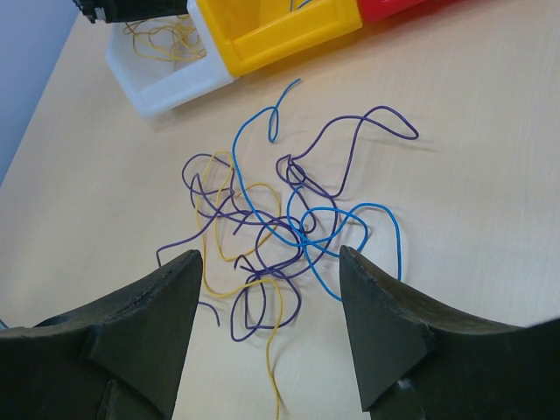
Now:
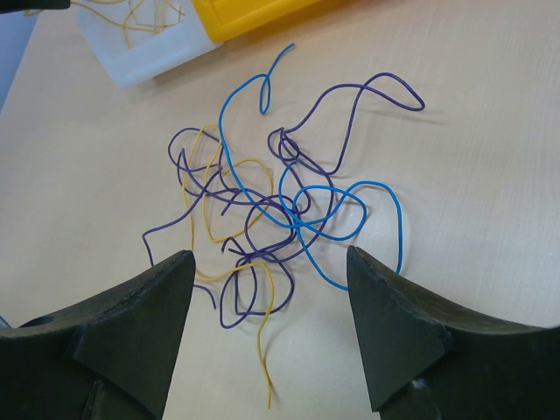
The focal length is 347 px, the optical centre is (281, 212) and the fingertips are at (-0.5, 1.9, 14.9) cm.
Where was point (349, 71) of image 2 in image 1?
[350, 104]
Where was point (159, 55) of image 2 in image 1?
[181, 88]
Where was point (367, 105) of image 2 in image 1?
[366, 134]
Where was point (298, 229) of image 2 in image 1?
[305, 247]
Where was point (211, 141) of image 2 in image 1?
[222, 166]
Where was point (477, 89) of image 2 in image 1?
[465, 120]
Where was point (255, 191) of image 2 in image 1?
[265, 212]
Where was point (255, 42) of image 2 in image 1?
[264, 78]
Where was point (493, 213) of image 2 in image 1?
[484, 232]
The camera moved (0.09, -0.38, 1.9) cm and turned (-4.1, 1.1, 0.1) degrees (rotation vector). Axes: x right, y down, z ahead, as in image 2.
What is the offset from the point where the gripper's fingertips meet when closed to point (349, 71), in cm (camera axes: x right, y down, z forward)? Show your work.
Match in image 1: (350, 104)
Lens distortion: small
Without the rotation = (350, 104) rotated by (4.1, -1.1, -0.1) degrees = (345, 76)
Shift in y = 76 - 71 = 5 px, too small to triangulate
Depth by eye: about 24.6 cm
Right of the camera = (x - centre x) * depth / focal length = (349 - 281) * 24.6 / 347 = 4.8 cm
Down from the camera = (y - centre y) * depth / focal length = (71 - 212) * 24.6 / 347 = -10.0 cm
Offset = (right, down, depth) - fingertips = (4.8, -10.0, 24.6) - (-0.5, 1.9, 14.9) = (5.3, -11.9, 9.7) cm
Would the fingertips close on that exact spot? no
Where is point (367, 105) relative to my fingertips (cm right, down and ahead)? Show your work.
Match in image 1: (366, 134)
Lens distortion: small
Without the rotation = (366, 134) rotated by (4.1, -1.1, -0.1) degrees = (360, 108)
Shift in x = 360 - 367 = -7 px, too small to triangulate
Depth by eye: about 23.4 cm
Right of the camera = (x - centre x) * depth / focal length = (367 - 281) * 23.4 / 347 = 5.8 cm
Down from the camera = (y - centre y) * depth / focal length = (105 - 212) * 23.4 / 347 = -7.2 cm
Offset = (right, down, depth) - fingertips = (5.8, -7.2, 23.4) - (-0.5, 1.9, 14.9) = (6.3, -9.1, 8.5) cm
Would the fingertips close on that exact spot? no
